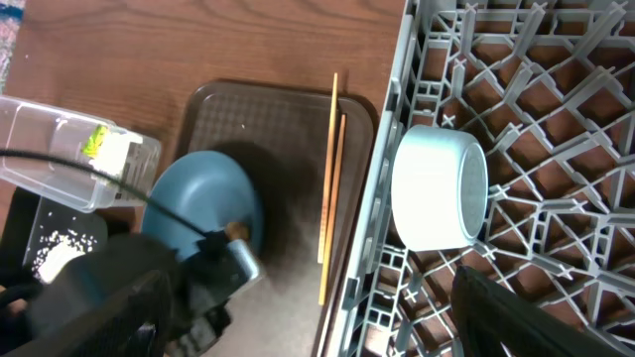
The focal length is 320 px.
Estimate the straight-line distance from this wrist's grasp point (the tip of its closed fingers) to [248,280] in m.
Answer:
0.214

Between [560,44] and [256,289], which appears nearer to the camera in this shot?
[560,44]

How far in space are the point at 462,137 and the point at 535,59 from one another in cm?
16.6

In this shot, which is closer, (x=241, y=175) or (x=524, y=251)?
(x=524, y=251)

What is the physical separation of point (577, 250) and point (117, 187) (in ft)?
1.831

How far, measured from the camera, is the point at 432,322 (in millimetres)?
350

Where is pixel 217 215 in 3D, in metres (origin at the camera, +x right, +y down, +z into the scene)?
(-0.135, 0.054, 0.450)

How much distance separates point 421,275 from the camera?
354mm

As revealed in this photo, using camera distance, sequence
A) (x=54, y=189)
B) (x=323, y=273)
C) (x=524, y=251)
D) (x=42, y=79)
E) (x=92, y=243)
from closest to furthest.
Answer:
(x=524, y=251)
(x=323, y=273)
(x=54, y=189)
(x=92, y=243)
(x=42, y=79)

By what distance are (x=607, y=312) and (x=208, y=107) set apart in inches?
20.95

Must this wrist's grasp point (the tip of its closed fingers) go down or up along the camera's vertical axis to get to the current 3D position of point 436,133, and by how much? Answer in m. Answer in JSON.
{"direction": "up", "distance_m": 0.071}

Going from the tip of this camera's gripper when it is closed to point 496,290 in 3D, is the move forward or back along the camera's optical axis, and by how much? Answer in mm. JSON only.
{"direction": "back", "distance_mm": 20}

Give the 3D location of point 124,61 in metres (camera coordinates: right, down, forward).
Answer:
(-0.348, -0.211, 0.585)

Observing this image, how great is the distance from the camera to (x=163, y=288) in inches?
3.28

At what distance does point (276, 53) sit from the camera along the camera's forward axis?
46.8cm

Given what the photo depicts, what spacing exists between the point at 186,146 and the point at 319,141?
225 mm

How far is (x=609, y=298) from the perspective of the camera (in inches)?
11.62

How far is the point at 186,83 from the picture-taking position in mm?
524

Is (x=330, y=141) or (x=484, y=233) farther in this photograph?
(x=330, y=141)

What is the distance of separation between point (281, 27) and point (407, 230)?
35.7 cm

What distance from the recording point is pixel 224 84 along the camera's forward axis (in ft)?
1.607

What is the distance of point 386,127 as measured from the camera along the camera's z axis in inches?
11.77

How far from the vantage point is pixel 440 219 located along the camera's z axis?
24.9 cm

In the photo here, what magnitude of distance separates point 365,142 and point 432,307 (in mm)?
203

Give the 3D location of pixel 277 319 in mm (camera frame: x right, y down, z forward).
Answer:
(-48, 186, 417)

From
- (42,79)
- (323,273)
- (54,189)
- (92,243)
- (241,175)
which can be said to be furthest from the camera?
(42,79)

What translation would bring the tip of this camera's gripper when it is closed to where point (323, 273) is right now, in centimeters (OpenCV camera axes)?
(1.2, 8.4, 30.1)
